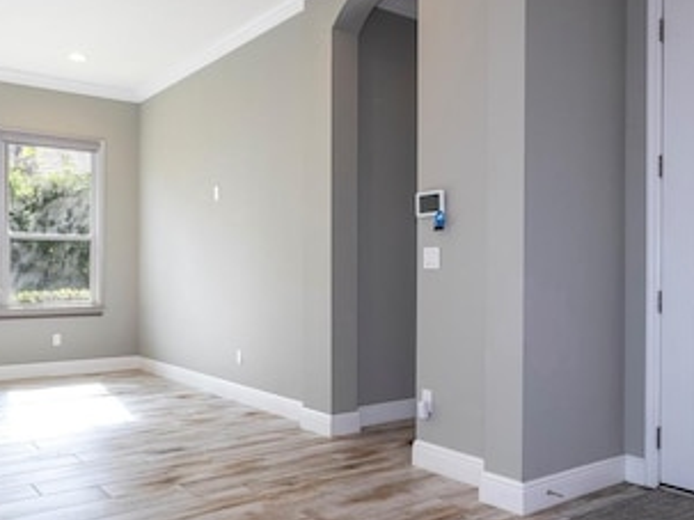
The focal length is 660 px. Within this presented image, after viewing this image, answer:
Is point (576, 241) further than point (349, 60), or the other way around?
point (349, 60)

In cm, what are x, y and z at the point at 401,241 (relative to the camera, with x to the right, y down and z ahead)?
(40, -13, 486)

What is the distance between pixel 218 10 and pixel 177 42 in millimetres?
834

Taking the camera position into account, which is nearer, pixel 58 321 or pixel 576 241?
pixel 576 241

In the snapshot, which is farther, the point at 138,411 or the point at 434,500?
the point at 138,411

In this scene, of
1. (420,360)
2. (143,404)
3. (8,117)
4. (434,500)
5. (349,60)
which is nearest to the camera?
(434,500)

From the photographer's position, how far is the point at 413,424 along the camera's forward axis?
4.62m

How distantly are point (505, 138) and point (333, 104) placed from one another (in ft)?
5.03

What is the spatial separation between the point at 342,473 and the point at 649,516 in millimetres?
1480

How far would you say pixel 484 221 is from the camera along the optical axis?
3.27 metres

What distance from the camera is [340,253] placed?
4288mm

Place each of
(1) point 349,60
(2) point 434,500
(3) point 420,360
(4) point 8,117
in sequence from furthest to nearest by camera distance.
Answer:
(4) point 8,117, (1) point 349,60, (3) point 420,360, (2) point 434,500

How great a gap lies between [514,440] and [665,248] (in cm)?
122

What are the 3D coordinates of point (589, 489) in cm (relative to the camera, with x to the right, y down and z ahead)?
(117, 111, 317)

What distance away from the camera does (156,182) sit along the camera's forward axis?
681 cm

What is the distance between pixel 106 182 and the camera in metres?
7.02

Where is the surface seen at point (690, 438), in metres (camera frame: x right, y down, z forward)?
(1.64, 0.85, 3.13)

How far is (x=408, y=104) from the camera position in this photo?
194 inches

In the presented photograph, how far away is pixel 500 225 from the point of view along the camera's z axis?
306 centimetres

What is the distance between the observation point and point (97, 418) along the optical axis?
477 cm

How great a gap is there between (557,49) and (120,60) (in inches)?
174

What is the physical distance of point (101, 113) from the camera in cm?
704

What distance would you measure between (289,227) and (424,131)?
1.53 meters
